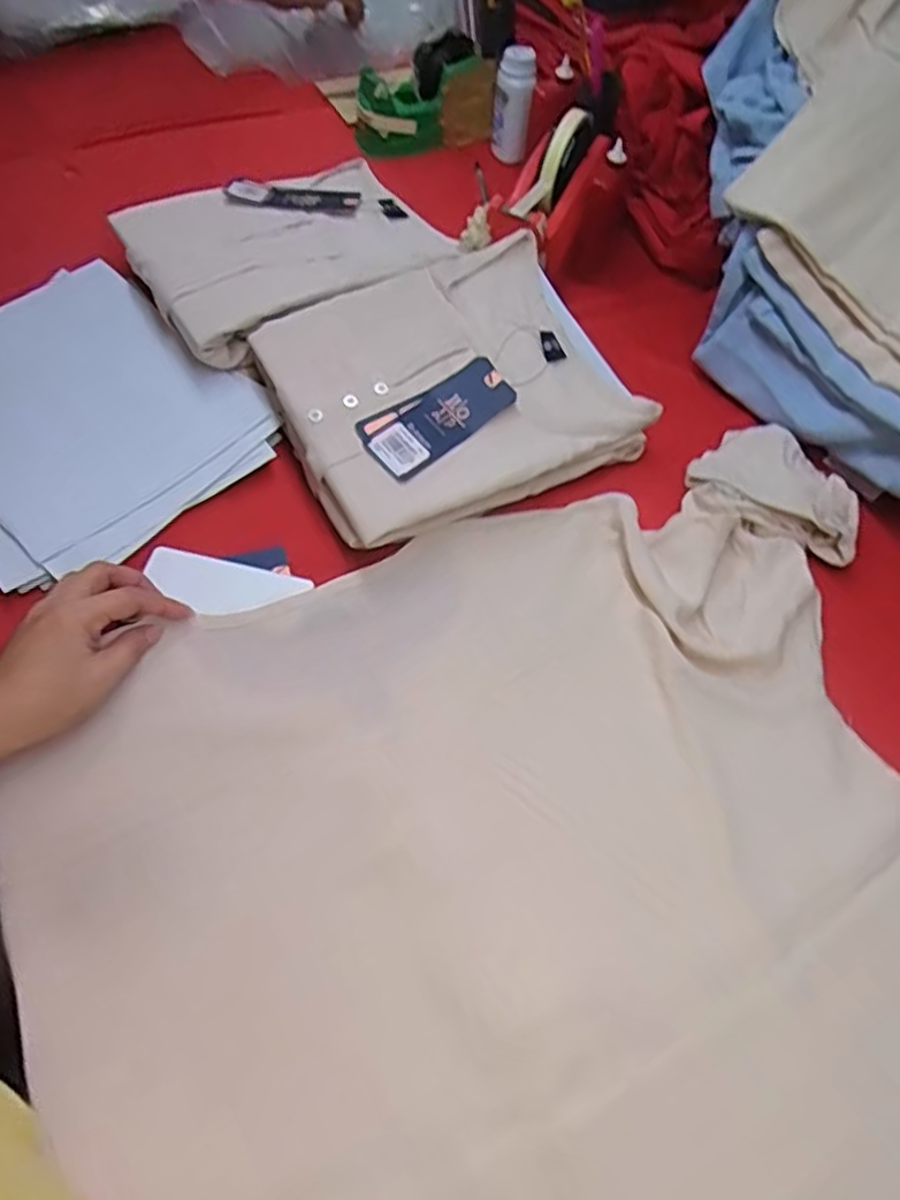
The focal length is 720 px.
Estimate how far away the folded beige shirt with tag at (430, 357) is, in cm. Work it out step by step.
Endpoints: (331, 523), (659, 405)
Actual size ≈ 27.6 cm
Size in pixels = √((659 − 331)² + (523 − 405)²) = 349 px
Distance = focal length × actual size ÷ size in pixels = 720 × 27.6 ÷ 349 = 56.9 cm
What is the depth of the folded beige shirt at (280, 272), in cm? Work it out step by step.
Endpoints: (154, 304), (382, 185)
Actual size ≈ 22.7 cm
Size in pixels = √((382 − 154)² + (304 − 185)²) = 257 px
Distance = focal length × actual size ÷ size in pixels = 720 × 22.7 ÷ 257 = 63.6 cm
